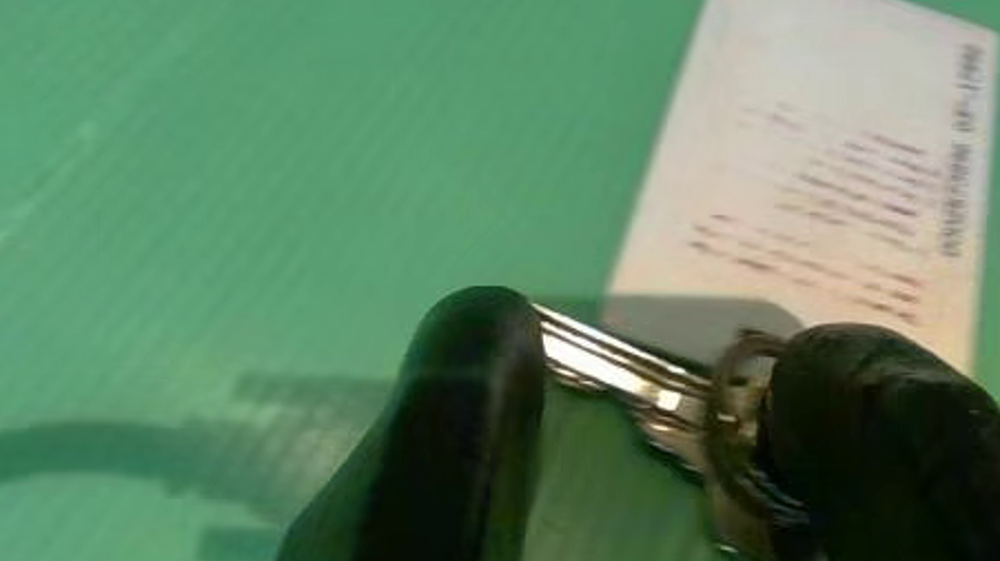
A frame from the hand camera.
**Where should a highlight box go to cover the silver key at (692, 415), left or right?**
right

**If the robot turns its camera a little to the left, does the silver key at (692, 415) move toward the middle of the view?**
no

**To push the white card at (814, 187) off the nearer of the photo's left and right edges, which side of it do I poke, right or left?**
left

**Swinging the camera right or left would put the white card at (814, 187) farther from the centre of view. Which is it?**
left

